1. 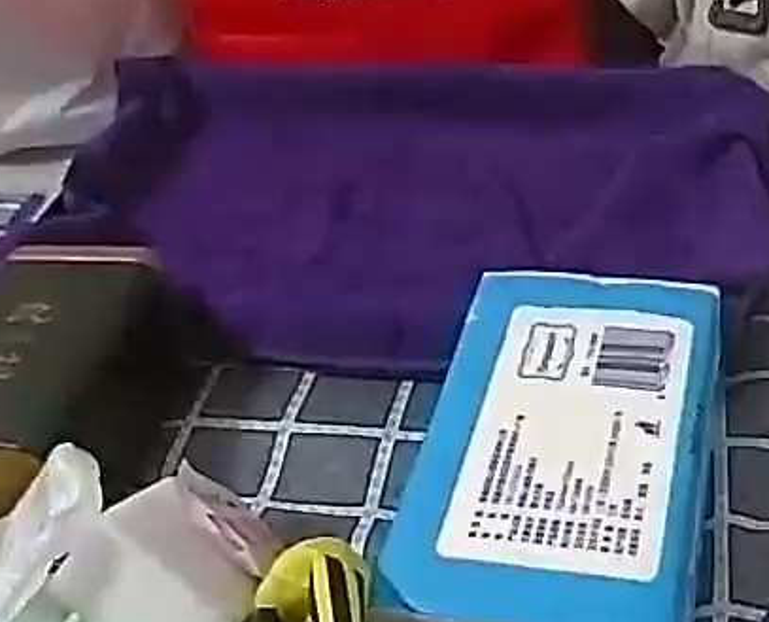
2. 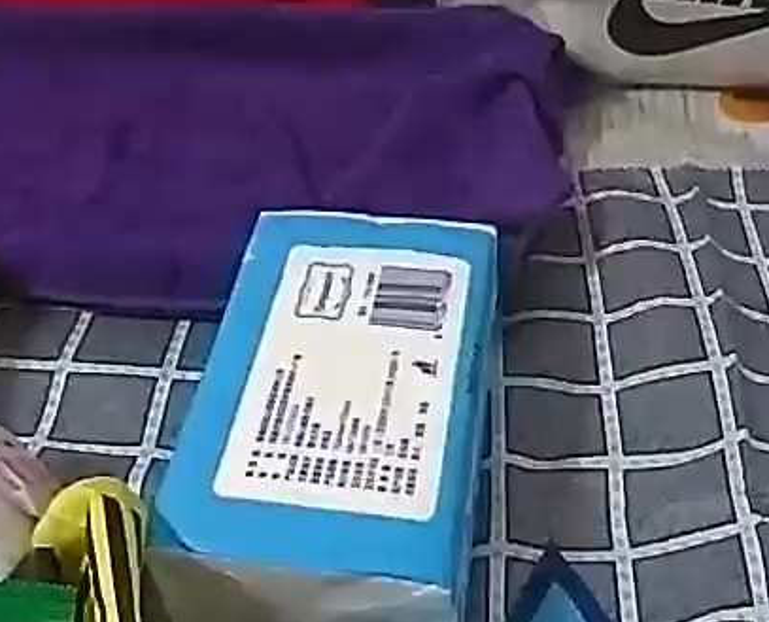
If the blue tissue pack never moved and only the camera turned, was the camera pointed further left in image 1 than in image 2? yes
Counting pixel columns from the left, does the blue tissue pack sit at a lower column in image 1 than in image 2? no
